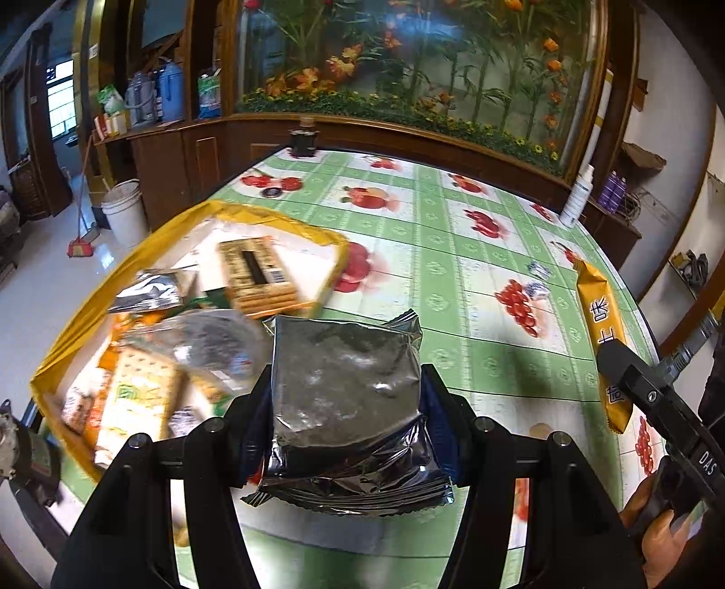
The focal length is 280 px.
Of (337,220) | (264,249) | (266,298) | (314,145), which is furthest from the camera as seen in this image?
(314,145)

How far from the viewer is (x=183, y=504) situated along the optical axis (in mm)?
117

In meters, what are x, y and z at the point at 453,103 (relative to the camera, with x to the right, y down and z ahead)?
(0.491, -0.903, 1.010)

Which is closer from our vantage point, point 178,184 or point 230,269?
point 230,269

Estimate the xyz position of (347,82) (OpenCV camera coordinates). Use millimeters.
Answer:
(-6, -984, 1003)

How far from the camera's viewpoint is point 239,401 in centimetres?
8.6

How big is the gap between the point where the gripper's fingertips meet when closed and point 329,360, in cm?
3.3

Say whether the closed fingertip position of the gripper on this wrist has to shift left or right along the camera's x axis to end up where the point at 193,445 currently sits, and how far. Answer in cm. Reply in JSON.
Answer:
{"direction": "left", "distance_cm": 4.3}

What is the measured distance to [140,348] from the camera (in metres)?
0.155

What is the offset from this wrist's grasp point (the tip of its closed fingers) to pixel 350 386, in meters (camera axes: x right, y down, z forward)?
(0.001, -0.004, -0.038)

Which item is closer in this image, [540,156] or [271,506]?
[271,506]

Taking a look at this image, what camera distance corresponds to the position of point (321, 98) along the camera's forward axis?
106.4cm

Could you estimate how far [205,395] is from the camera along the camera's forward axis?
0.536 feet

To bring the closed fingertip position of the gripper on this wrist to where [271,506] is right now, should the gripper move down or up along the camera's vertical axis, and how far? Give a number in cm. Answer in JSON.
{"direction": "down", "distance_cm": 9.6}

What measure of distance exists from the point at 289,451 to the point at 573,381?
299mm

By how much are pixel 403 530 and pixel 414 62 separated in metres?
1.455

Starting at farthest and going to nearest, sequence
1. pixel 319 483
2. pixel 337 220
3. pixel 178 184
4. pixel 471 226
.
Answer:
pixel 178 184
pixel 471 226
pixel 337 220
pixel 319 483

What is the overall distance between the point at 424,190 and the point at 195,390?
49.5 cm

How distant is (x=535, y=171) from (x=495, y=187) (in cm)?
78.9

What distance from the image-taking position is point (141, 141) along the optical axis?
3.395ft

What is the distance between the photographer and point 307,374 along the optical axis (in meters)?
0.097

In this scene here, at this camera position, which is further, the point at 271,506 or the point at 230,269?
the point at 230,269

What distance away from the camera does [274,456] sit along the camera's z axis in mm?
77

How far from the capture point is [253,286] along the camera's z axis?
21.7 cm

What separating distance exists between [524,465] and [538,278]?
0.369 meters

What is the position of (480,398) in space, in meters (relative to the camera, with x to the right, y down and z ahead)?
(0.110, 0.084, 0.204)

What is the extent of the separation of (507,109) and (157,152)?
1.808 meters
